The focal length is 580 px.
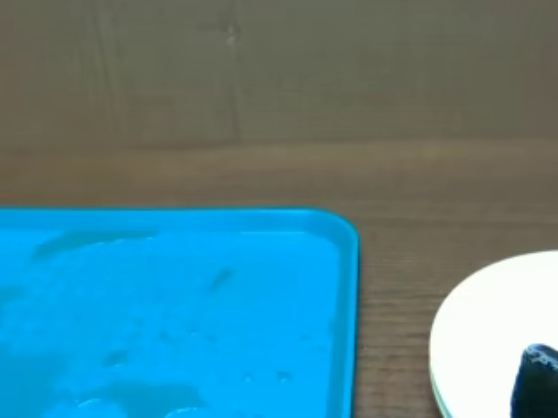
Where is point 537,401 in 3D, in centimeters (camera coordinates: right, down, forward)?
(4.0, 2.9, 9.4)

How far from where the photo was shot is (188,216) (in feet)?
1.616

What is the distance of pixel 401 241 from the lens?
1.488 feet

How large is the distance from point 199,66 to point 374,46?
0.187 meters

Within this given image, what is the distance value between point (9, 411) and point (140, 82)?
40.0cm

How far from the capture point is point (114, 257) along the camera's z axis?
1.525 ft

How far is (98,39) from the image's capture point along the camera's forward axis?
61.6 centimetres

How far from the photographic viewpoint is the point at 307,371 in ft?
1.125

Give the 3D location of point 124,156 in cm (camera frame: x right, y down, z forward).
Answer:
(-17.8, -6.1, 64.9)

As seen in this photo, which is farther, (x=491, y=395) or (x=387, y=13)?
(x=387, y=13)

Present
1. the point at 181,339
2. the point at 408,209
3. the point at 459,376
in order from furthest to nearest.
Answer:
1. the point at 408,209
2. the point at 181,339
3. the point at 459,376

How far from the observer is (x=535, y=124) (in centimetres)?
58.7

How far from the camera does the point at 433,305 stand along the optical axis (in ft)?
1.270

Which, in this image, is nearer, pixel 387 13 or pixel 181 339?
pixel 181 339

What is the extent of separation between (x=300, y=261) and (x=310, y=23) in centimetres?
26.3

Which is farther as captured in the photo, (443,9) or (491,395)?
(443,9)

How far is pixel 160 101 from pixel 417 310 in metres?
0.389

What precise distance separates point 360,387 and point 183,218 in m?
0.224

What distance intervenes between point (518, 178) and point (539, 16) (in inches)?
6.05

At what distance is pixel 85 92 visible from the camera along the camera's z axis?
651 mm

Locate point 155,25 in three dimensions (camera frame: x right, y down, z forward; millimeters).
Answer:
(-134, -198, 599)

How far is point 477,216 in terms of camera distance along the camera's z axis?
0.475 metres

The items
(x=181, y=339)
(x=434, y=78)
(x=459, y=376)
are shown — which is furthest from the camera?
(x=434, y=78)
